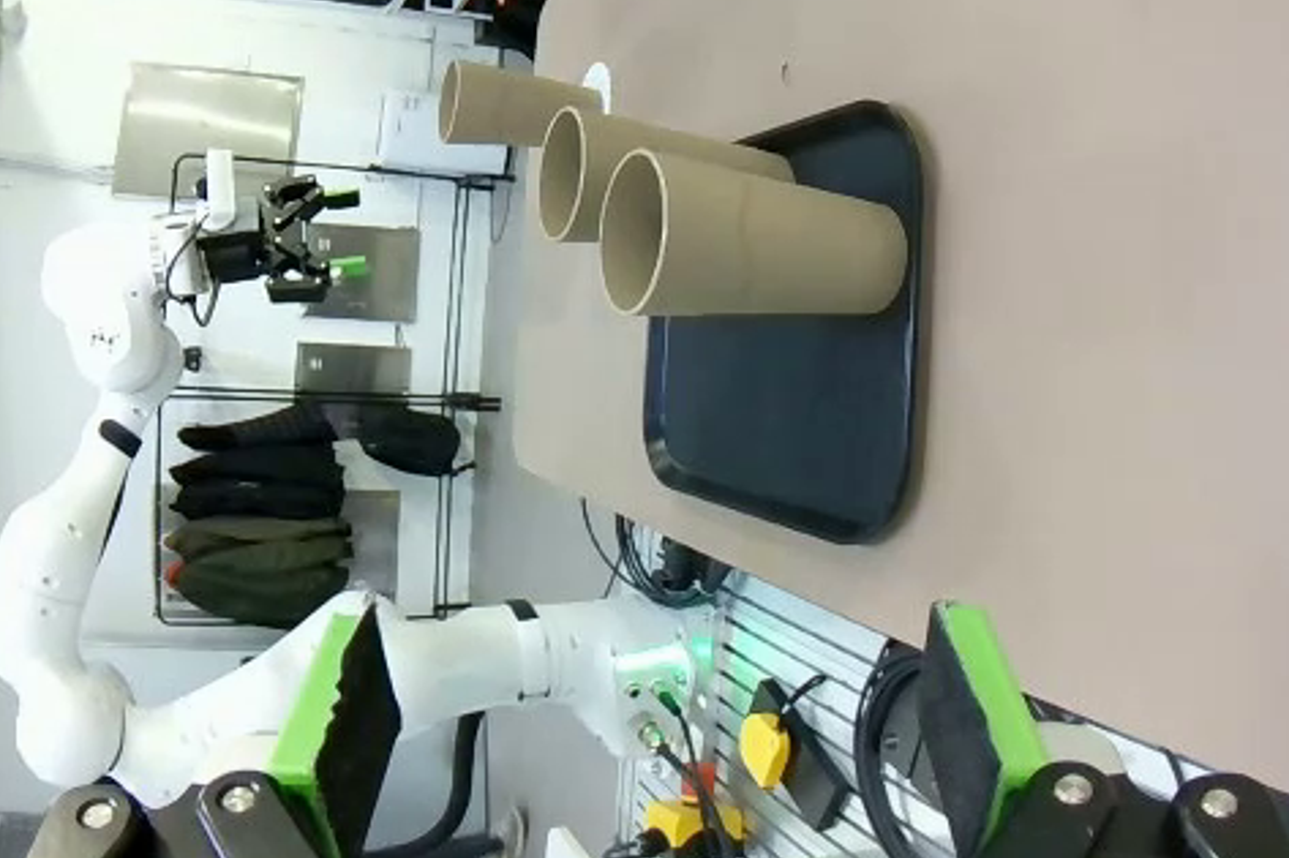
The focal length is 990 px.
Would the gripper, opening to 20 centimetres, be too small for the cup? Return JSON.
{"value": false}
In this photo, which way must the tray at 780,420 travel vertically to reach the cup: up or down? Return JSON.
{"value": "up"}
